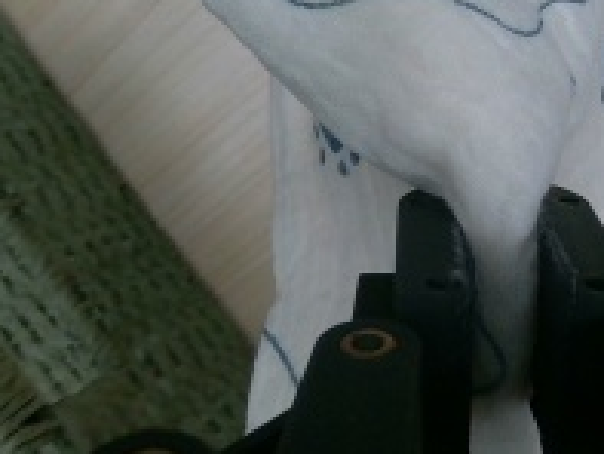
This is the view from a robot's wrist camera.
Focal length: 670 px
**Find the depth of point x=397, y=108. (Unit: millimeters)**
98mm

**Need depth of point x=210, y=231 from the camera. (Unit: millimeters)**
279mm

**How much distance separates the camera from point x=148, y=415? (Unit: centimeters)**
21.0cm

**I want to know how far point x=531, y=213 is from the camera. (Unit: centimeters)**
9.0cm

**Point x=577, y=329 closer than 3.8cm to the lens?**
no

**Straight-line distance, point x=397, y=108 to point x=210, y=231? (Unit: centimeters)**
18.9cm

